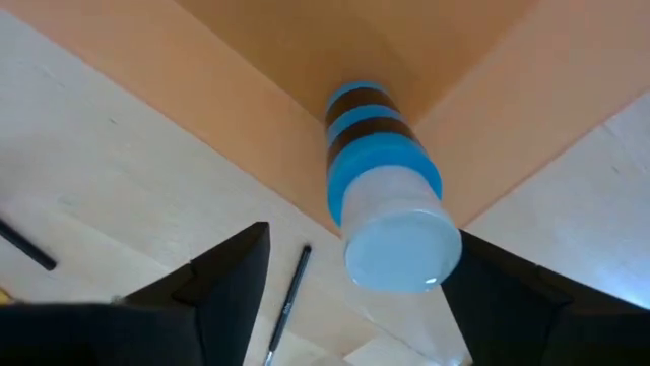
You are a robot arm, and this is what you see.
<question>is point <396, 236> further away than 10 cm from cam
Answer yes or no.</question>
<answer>No</answer>
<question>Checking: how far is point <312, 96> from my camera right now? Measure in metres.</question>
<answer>Approx. 0.160 m</answer>
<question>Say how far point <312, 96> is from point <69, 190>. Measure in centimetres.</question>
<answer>Approx. 14.7 cm</answer>
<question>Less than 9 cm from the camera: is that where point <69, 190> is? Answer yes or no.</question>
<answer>No</answer>
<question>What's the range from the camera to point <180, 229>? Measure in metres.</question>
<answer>Approx. 0.199 m</answer>
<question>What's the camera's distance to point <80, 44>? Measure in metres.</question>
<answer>Approx. 0.147 m</answer>
